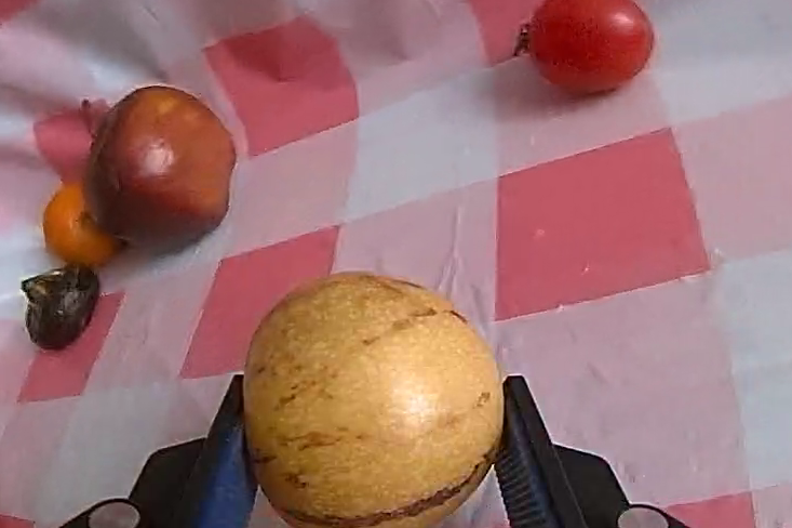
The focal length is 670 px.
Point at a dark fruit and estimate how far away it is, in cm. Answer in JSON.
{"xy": [160, 165], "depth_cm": 24.4}
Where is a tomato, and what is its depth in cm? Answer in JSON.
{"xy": [587, 38], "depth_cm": 19.3}
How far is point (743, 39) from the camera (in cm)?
18.4
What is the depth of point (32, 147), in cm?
31.6
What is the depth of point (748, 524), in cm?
10.4
